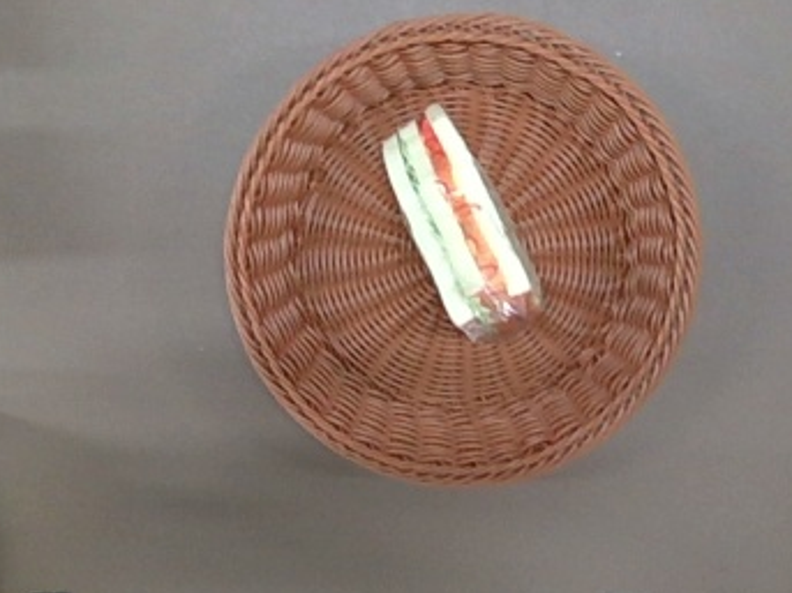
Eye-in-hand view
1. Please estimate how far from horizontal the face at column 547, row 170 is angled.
About 1°
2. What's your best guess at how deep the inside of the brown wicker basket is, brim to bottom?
About 4.6 centimetres
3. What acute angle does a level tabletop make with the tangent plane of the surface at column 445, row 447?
About 49°
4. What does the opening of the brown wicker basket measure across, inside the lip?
About 27.4 centimetres
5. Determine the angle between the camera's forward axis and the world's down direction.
About 9°
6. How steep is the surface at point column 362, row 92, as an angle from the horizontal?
About 58°
